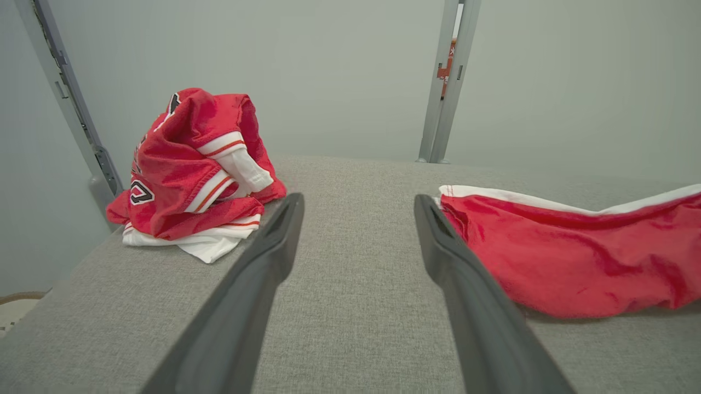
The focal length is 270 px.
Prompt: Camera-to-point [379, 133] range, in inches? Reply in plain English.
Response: The camera sees point [379, 133] at a depth of 29.9 in.

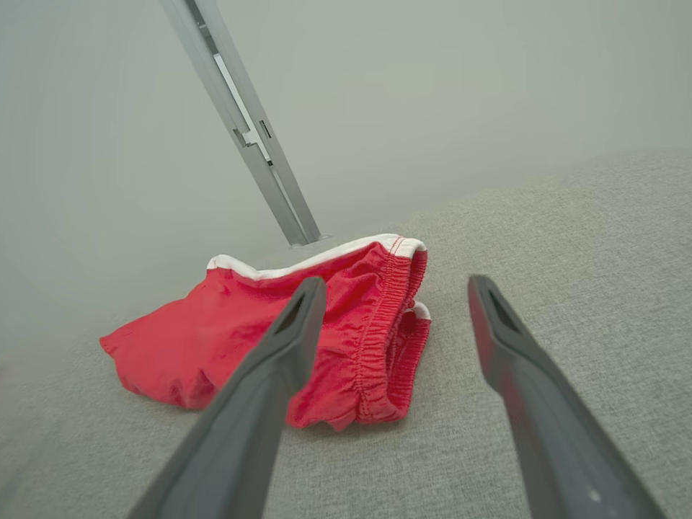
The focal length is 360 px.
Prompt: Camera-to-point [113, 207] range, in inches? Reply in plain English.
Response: The camera sees point [113, 207] at a depth of 31.1 in.

